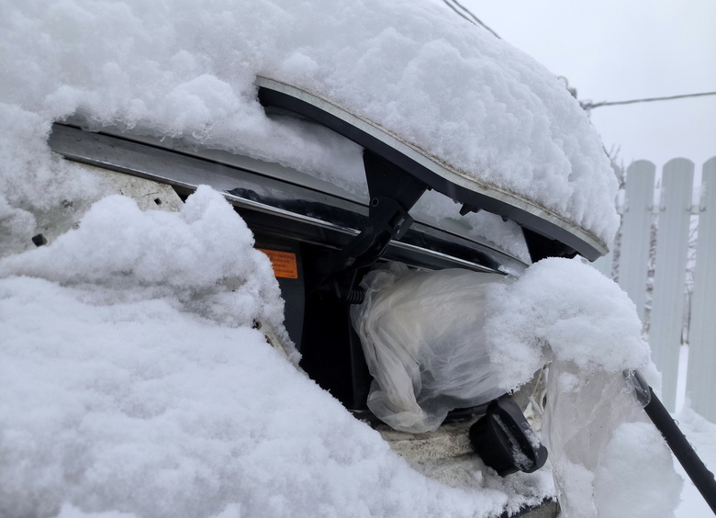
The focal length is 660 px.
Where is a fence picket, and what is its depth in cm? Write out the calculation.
Position in the image: (671, 272)
Opposite edges: (665, 406), (676, 158)
Size in pixels = sqrt((676 - 665)^2 + (406 - 158)^2) = 248 px
True size ≈ 94.6 cm
Distance = focal length * true size / size in pixels = 660 * 94.6 / 248 = 251.8 cm
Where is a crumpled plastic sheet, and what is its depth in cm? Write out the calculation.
Position in the image: (425, 344)
Opposite edges: (421, 271), (427, 431)
Size in pixels = sqrt((427 - 421)^2 + (431 - 271)^2) = 160 px
True size ≈ 18.0 cm
Distance = focal length * true size / size in pixels = 660 * 18.0 / 160 = 74.2 cm
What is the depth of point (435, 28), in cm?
65.3
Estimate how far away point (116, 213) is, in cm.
53.4
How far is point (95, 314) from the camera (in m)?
0.511
